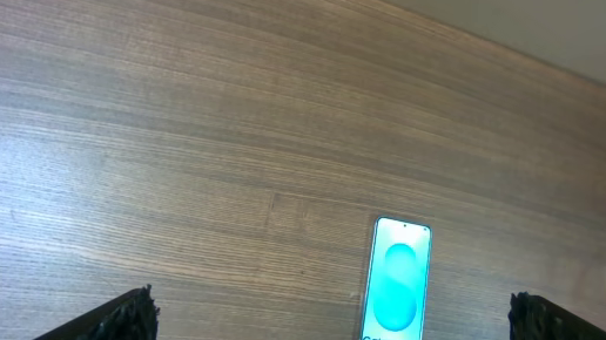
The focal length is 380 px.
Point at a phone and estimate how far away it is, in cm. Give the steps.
Pixel: (402, 240)
Edge pixels: (366, 284), (426, 290)
Apparent size = √((426 − 366)² + (290 − 284)²) = 60 px
True size ≈ 7.0 cm
Depth = focal length × true size ÷ apparent size = 380 × 7.0 ÷ 60 = 44.3 cm
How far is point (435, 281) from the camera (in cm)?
44.4
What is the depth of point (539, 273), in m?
0.49
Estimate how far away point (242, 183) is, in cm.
40.0
